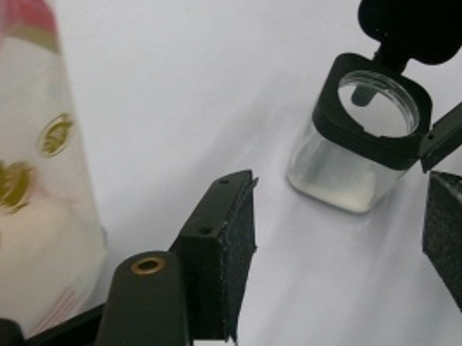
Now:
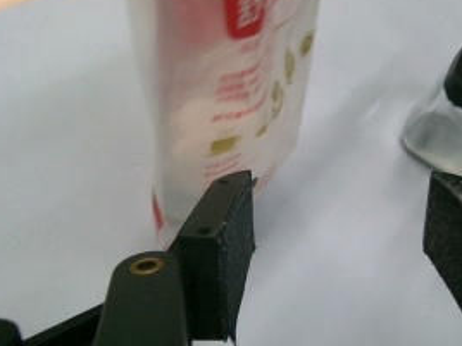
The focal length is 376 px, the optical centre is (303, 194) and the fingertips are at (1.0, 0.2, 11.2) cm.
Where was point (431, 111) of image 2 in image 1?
[308, 145]
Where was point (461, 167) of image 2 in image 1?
[358, 201]
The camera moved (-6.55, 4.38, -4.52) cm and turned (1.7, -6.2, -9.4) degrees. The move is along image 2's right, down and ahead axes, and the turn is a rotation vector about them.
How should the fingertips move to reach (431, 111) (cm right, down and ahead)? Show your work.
In image 1: (308, 145)
Lens distortion: small
With the camera's turn undone = (308, 145) rotated by (-1.7, 6.2, 9.4) degrees = (356, 161)
Disparity in x = 356 − 431 = -75 px
Pixels from centre = 356 − 303 = 53 px
Depth = (focal length × move right − pixels from centre × move ahead) ÷ disparity = (376 × (-6.55) − 53 × (-4.52)) ÷ (-75) = (-2462.8 − (-239.56)) ÷ (-75) = -2223.24 ÷ (-75) = 29.6 cm
Right of the camera = (x − centre x) × depth ÷ focal length = (431 − 303) × 29.6 ÷ 376 = 10.1 cm
Down from the camera = (y − centre y) × depth ÷ focal length = (111 − 194) × 29.6 ÷ 376 = -6.5 cm
Offset = (right, down, depth) − fingertips = (10.1, -6.5, 29.6) − (1.0, 0.2, 11.2) = (9.1, -6.7, 18.4) cm
Between the fingers? no
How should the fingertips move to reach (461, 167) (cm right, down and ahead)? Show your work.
In image 1: (358, 201)
Lens distortion: small
With the camera's turn undone = (358, 201) rotated by (-1.7, 6.2, 9.4) degrees = (397, 225)
Disparity in x = 397 − 461 = -64 px
Pixels from centre = 397 − 303 = 94 px
Depth = (focal length × move right − pixels from centre × move ahead) ÷ disparity = (376 × (-6.55) − 94 × (-4.52)) ÷ (-64) = (-2462.8 − (-424.88)) ÷ (-64) = -2037.92 ÷ (-64) = 31.8 cm
Right of the camera = (x − centre x) × depth ÷ focal length = (461 − 303) × 31.8 ÷ 376 = 13.4 cm
Down from the camera = (y − centre y) × depth ÷ focal length = (167 − 194) × 31.8 ÷ 376 = -2.3 cm
Offset = (right, down, depth) − fingertips = (13.4, -2.3, 31.8) − (1.0, 0.2, 11.2) = (12.4, -2.5, 20.6) cm
Between the fingers? no
